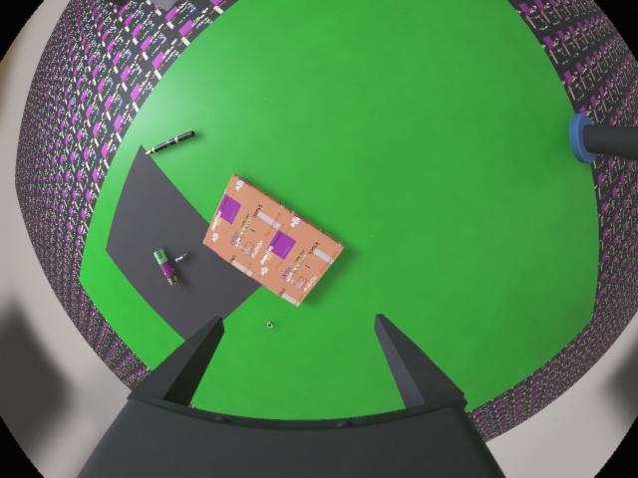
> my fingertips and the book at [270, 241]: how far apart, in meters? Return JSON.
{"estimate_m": 0.183}
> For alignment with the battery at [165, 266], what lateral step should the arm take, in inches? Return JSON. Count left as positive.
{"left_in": 9.7}
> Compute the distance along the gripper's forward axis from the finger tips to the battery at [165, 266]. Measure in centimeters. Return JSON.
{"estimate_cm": 21.3}
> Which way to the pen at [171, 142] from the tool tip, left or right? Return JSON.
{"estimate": "left"}
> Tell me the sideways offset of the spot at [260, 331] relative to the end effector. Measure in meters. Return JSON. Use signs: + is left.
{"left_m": 0.082}
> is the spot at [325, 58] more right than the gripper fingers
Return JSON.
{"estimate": true}
